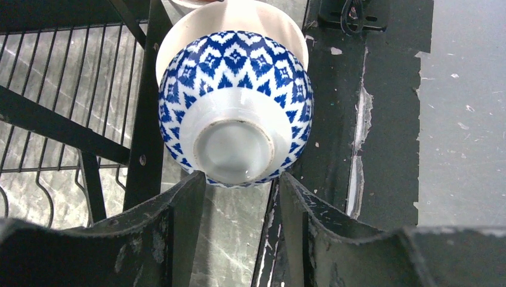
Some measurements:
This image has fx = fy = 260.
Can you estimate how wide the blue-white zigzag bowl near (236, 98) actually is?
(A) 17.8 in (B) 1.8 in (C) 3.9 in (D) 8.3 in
(C) 3.9 in
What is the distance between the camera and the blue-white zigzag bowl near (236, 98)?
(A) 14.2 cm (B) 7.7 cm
(A) 14.2 cm
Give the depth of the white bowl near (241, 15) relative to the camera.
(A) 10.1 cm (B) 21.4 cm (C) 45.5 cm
(B) 21.4 cm
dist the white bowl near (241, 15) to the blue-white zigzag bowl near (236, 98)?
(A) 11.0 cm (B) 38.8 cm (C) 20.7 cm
(A) 11.0 cm
